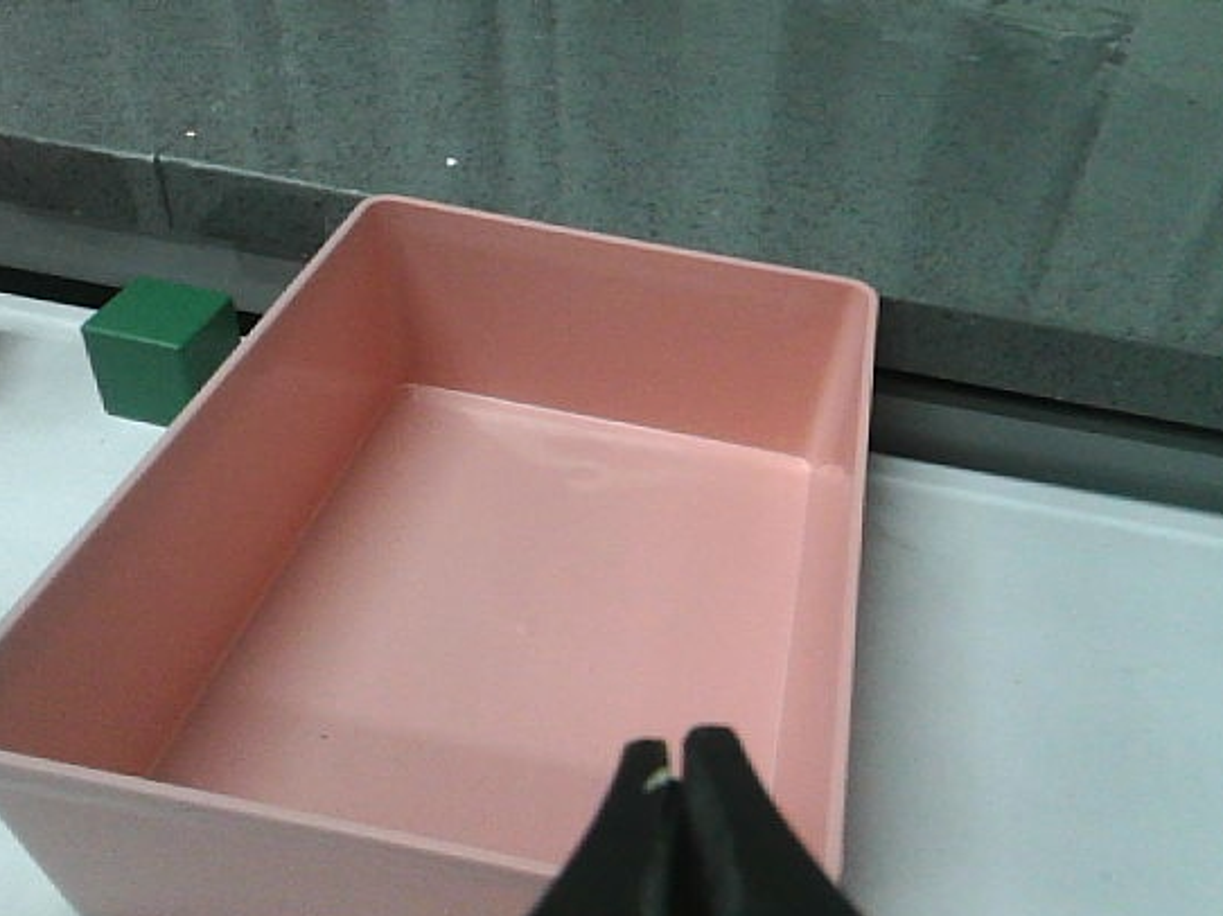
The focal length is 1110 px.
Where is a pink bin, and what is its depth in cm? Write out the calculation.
Pixel: (84, 596)
Opposite edges: (76, 541), (851, 682)
Size in pixels = √((851 − 76)² + (682 − 541)²) = 788 px
True size ≈ 24.0 cm
Distance from the camera = focal length × true size ÷ size in pixels = 1110 × 24.0 ÷ 788 = 33.8 cm
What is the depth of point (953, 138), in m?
0.669
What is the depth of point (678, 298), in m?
0.521
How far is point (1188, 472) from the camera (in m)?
0.567
